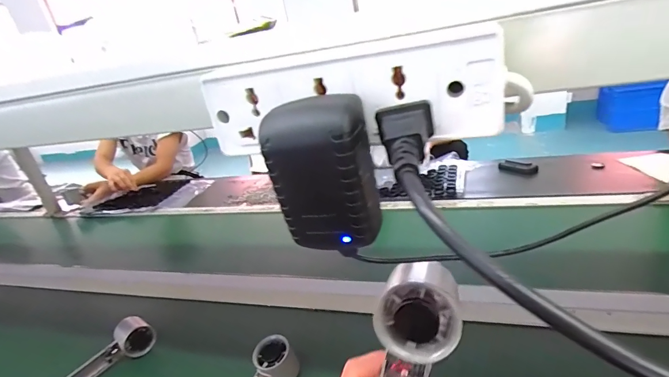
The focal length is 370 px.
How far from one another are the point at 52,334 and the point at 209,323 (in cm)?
58.6

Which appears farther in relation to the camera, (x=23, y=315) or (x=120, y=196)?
(x=120, y=196)

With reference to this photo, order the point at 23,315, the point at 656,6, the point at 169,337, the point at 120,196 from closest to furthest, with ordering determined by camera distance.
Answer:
the point at 656,6 < the point at 169,337 < the point at 23,315 < the point at 120,196

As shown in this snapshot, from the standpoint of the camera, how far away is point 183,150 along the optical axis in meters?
1.738

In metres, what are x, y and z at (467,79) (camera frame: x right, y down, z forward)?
(0.063, -0.052, 0.179)

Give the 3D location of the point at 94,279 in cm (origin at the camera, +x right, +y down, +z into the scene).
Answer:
(-62.7, 23.7, 98.0)

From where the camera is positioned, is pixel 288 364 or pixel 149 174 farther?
pixel 149 174

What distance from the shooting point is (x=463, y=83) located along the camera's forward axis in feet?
0.592

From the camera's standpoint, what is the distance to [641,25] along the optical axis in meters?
0.186

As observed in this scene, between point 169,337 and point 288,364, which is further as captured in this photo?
point 169,337

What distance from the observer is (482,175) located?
3.662ft

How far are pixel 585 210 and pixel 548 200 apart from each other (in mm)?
78

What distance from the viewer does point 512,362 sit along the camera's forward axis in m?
0.522

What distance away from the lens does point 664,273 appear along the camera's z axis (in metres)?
0.891

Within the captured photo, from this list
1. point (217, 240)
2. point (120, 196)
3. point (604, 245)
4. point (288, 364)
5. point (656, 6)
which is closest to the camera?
point (656, 6)

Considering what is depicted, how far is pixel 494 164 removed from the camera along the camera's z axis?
3.693 feet

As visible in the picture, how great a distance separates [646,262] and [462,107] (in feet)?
3.252

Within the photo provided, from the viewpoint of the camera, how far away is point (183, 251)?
5.018 feet

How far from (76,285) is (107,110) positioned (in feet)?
1.529

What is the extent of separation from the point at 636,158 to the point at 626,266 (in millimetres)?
341

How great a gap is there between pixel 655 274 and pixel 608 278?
112 mm

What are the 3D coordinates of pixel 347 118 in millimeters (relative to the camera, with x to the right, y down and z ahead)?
(6, -32, 172)

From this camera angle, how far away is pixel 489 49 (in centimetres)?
17.0
